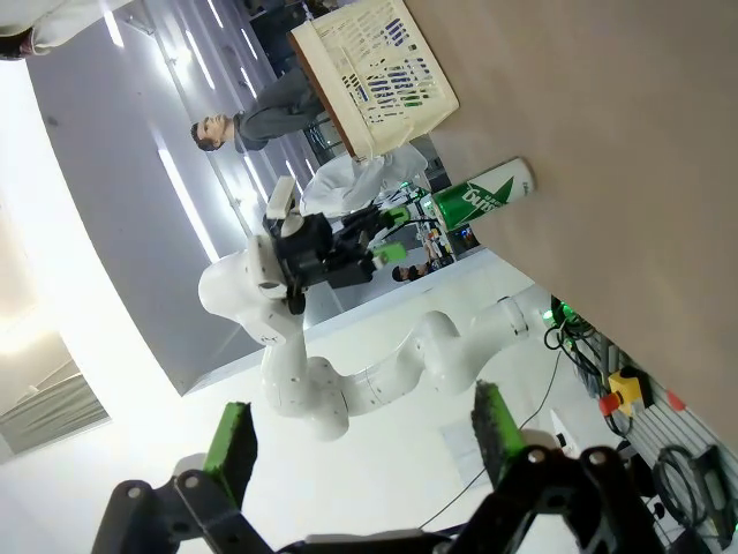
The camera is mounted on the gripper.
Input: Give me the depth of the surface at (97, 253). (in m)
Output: I'd say 1.918 m.
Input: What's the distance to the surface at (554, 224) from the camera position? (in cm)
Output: That's 49.2 cm.
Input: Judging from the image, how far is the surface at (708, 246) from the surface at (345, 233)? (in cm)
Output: 43.5 cm or so.
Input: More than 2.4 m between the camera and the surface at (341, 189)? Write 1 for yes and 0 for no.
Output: 0
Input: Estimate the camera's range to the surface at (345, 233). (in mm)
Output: 554 mm, roughly.
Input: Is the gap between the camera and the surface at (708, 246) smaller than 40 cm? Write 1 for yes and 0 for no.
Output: 1
